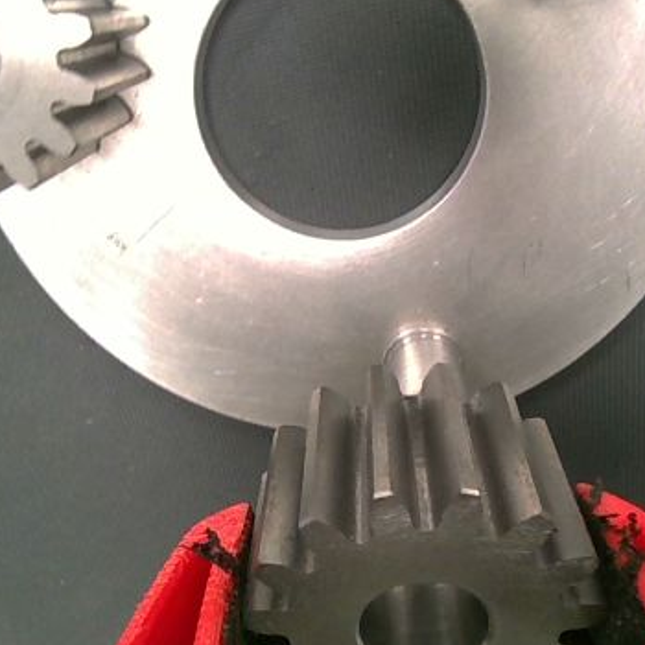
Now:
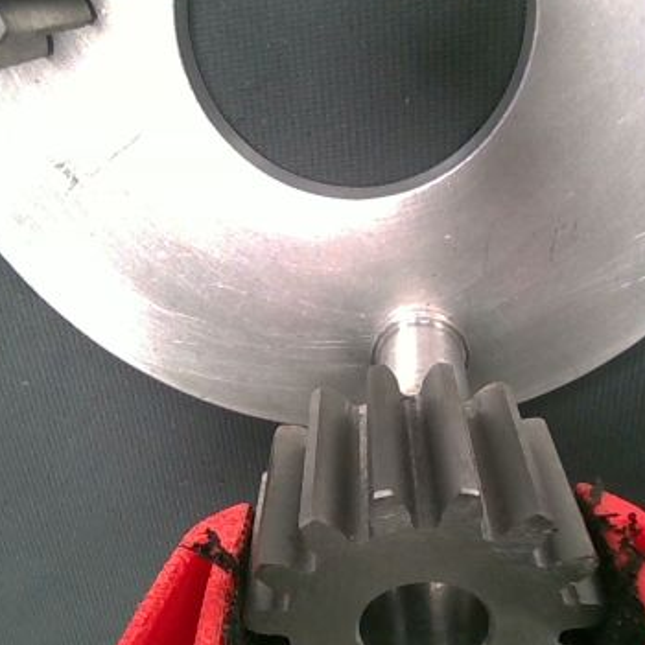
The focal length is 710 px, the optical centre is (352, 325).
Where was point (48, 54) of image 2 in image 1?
[97, 150]
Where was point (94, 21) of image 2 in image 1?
[132, 120]
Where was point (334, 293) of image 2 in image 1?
[346, 319]
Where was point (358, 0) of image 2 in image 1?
[342, 80]
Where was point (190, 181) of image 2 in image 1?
[219, 239]
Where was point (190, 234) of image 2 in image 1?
[222, 282]
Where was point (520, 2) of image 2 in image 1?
[474, 68]
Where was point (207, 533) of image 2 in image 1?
on the gripper
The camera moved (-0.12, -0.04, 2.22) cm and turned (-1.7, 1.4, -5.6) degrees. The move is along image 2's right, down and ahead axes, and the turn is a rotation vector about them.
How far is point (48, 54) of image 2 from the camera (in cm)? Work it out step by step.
Same point in image 1: (97, 150)
Lens distortion: small
Corrected for the turn = (97, 150) rotated by (1.7, -1.4, 5.6) degrees = (95, 100)
Parallax in x = 95 - 48 = 47 px
Pixels from centre = 95 - 352 = -257 px
Depth = (focal length * move right - pixels from centre * move ahead) / parallax = (710 * (-0.12) - (-257) * 2.22) / 47 = (-85.2 - (-570.54)) / 47 = 485.34 / 47 = 10.3 cm
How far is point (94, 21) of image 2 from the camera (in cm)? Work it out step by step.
Same point in image 1: (132, 120)
Lens distortion: small
Corrected for the turn = (132, 120) rotated by (1.7, -1.4, 5.6) degrees = (133, 74)
Parallax in y = 74 - 21 = 53 px
Pixels from centre = 74 - 325 = -251 px
Depth = (focal length * move down - pixels from centre * move ahead) / parallax = (710 * (-0.04) - (-251) * 2.22) / 53 = (-28.4 - (-557.22)) / 53 = 528.82 / 53 = 10.0 cm
